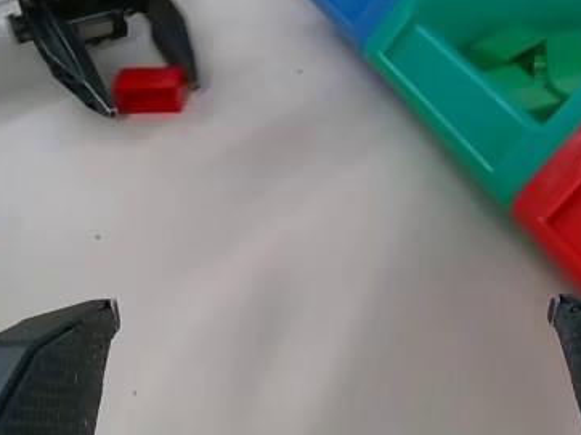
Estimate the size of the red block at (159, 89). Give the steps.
True size ≈ 3.4 cm
Edges: (113, 89), (186, 89)
Apparent size = 186 - 113 = 73 px
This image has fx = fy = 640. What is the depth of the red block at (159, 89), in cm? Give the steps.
Depth = focal length × true size / apparent size = 640 × 3.4 / 73 = 29.8 cm
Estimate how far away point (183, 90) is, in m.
0.314
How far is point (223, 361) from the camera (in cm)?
21.9
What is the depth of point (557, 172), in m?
0.205
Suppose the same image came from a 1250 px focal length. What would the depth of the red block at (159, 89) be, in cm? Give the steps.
Depth = focal length × true size / apparent size = 1250 × 3.4 / 73 = 58.2 cm
